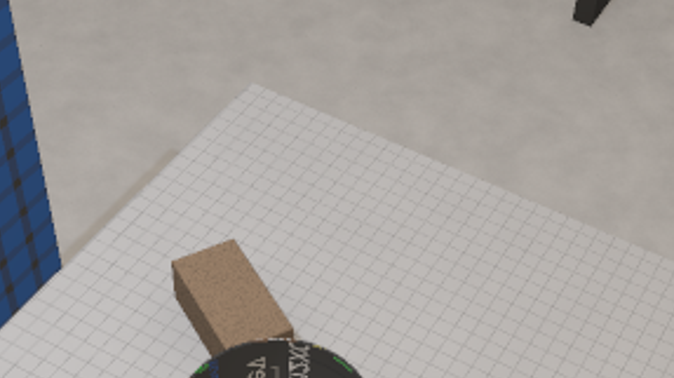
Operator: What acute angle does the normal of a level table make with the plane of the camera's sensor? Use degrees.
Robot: Approximately 45 degrees
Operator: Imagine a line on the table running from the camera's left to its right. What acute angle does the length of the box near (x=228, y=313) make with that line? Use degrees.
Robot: Approximately 61 degrees
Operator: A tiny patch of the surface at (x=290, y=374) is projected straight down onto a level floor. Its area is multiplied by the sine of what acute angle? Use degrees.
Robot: Approximately 11 degrees
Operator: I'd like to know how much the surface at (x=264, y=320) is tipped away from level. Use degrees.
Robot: Approximately 0 degrees
